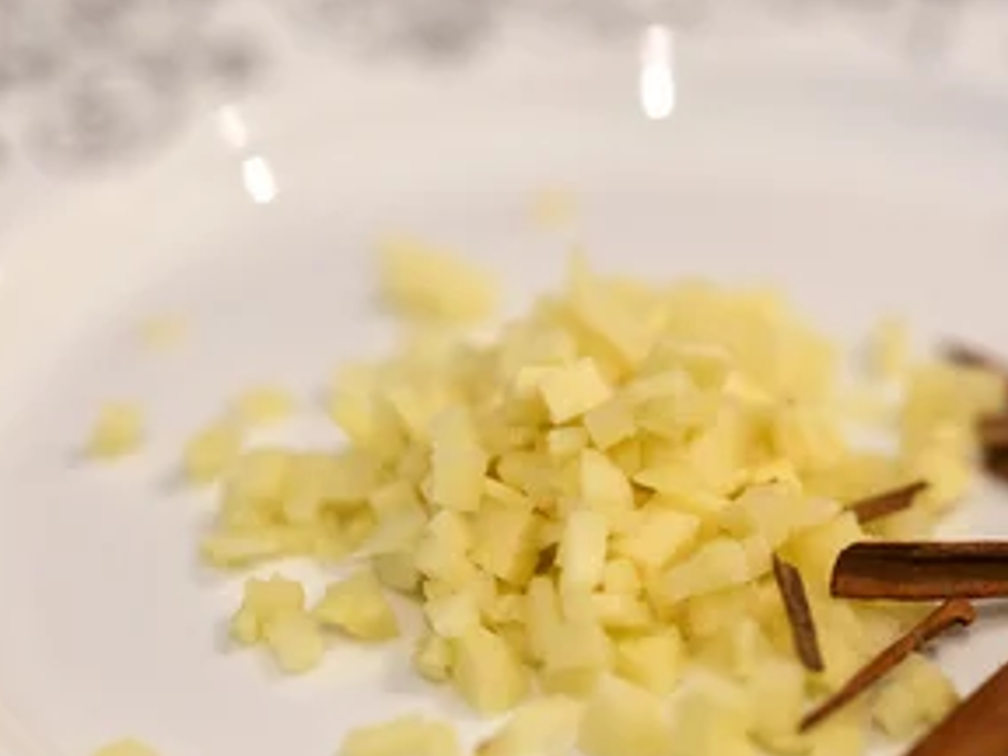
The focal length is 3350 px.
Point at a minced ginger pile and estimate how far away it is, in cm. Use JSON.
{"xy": [607, 540], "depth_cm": 30.3}
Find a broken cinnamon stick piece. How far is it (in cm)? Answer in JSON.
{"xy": [981, 568], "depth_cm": 30.8}
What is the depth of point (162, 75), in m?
0.38
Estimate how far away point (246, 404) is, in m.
0.34
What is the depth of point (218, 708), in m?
0.30
